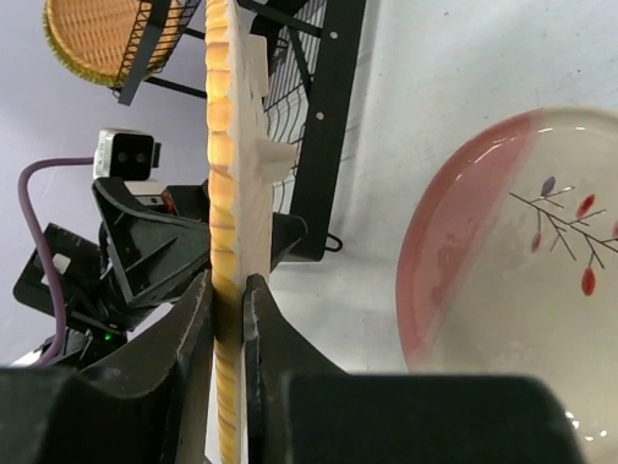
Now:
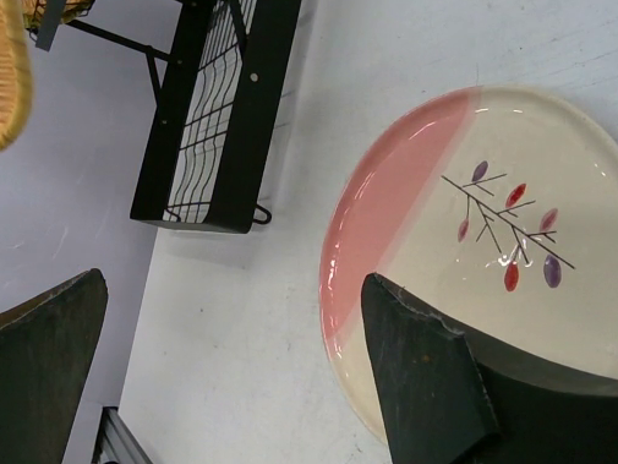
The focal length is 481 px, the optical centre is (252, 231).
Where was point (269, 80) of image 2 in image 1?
[334, 117]
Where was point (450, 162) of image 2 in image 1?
[518, 180]
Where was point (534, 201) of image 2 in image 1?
[604, 210]
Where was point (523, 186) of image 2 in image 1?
[592, 197]
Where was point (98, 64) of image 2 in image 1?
[169, 114]
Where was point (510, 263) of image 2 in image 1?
[586, 269]
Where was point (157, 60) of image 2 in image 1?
hidden
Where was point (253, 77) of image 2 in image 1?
[319, 116]
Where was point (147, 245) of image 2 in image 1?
hidden
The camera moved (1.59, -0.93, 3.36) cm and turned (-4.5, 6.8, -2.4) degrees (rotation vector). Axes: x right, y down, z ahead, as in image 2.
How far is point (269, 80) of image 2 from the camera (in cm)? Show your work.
In image 1: (334, 117)
Lens distortion: small
With the camera's turn undone = (334, 117) rotated by (4.5, -6.8, 2.4) degrees = (283, 81)
Disparity in x = 283 - 269 = 14 px
Pixels from centre = 283 - 252 = 31 px
Depth = (focal length * move right - pixels from centre * move ahead) / disparity = (481 * 1.59 - 31 * 3.36) / 14 = (764.79 - 104.16) / 14 = 660.63 / 14 = 47.2 cm
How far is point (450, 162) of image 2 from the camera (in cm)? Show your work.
In image 1: (518, 180)
Lens distortion: small
With the camera's turn undone = (518, 180) rotated by (4.5, -6.8, 2.4) degrees = (453, 155)
Disparity in y = 155 - 162 = -7 px, too small to triangulate
Depth ~ 28.0 cm
